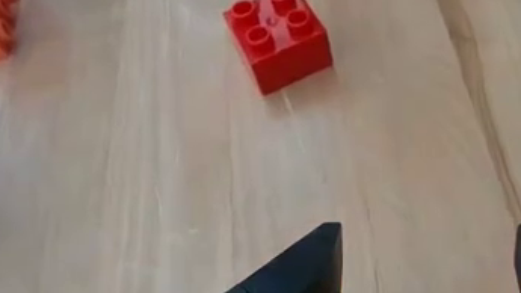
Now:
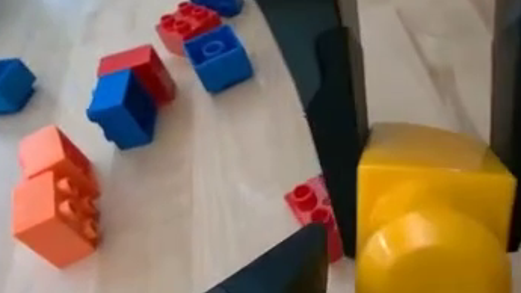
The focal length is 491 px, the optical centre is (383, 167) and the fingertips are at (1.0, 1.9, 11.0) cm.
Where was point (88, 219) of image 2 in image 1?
out of view
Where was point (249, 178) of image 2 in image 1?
[191, 0]
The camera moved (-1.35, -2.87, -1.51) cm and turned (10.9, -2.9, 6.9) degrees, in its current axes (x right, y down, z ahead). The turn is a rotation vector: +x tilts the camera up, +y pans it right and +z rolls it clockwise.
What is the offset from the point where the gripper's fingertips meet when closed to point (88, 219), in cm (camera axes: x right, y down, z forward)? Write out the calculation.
In image 1: out of view, so can't triangulate
Depth ≈ 24.1 cm
Right of the camera = (x - centre x) × depth / focal length = (88 - 383) × 24.1 / 491 = -14.5 cm
Down from the camera = (y - centre y) × depth / focal length = (219 - 167) × 24.1 / 491 = 2.6 cm
From the fingertips = (right, down, depth) - fingertips = (-14.5, 2.6, 24.1) - (1.0, 1.9, 11.0) = (-15.5, 0.7, 13.1) cm
If I closed now, would that point be between the fingertips? no
